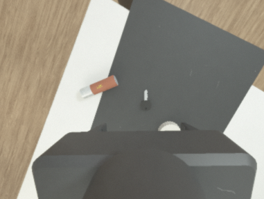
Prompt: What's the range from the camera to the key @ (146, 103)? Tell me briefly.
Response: Approximately 30.0 cm.

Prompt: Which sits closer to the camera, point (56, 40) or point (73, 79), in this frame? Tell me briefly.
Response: It looks like point (73, 79) is nearer.

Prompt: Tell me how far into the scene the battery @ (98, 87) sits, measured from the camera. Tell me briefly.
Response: The camera is 27.9 cm from the battery @ (98, 87).

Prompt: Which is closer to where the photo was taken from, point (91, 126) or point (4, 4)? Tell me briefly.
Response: Point (91, 126) is the nearer one.

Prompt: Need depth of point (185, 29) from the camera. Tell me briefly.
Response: About 26.8 cm from the camera.

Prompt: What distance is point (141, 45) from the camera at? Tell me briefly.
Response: I'd estimate 27.8 cm.

